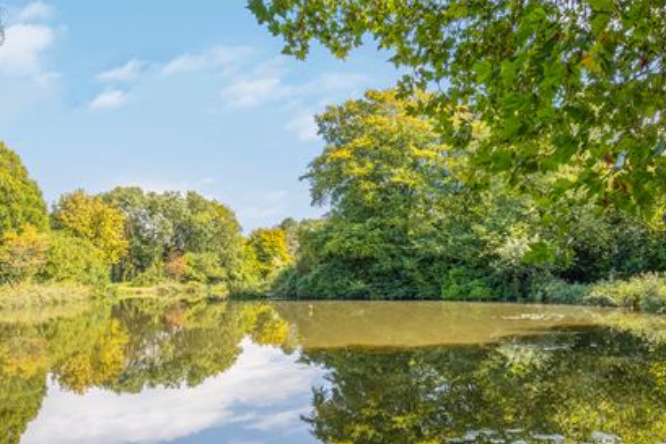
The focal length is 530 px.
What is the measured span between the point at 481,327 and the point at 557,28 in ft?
46.1

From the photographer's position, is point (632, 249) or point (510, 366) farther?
point (632, 249)

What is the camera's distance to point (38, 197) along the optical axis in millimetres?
39202

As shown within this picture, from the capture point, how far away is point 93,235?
43.6m

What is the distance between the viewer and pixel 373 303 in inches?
1000

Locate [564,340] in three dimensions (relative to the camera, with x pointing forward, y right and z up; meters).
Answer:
(12.00, 5.44, -2.81)

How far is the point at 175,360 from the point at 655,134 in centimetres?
1115

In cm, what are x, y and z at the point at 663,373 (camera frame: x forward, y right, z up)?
(828, 542, -249)

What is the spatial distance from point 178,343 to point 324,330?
14.0 ft

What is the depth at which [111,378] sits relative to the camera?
9.63 m

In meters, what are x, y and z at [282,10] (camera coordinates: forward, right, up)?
(3.58, -0.32, 1.38)

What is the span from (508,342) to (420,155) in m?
15.9

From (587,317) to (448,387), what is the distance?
10.7 metres

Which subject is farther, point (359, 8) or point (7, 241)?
point (7, 241)

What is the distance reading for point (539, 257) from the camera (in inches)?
79.9

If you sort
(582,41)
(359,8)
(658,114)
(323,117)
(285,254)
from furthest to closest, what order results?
(285,254), (323,117), (359,8), (658,114), (582,41)

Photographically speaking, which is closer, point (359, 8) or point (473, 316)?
point (359, 8)

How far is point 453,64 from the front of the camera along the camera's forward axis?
146 inches

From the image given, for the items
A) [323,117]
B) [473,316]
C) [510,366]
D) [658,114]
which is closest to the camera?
[658,114]

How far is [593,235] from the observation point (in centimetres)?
2192

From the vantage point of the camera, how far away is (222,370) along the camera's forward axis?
10354 millimetres

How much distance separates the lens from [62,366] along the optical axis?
418 inches

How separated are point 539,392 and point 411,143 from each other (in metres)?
20.6
